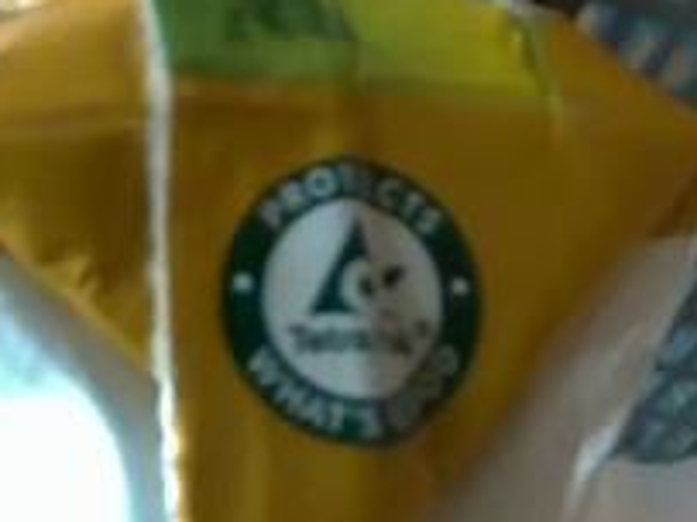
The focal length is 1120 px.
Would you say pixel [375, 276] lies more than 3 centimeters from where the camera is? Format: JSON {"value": true}
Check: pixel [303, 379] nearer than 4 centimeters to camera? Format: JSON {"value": false}
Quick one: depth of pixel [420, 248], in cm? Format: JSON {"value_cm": 5.8}
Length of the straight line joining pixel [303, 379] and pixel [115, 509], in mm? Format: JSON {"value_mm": 12}
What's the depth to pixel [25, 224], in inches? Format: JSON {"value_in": 2.1}
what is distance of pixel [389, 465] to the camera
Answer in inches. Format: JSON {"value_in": 2.2}
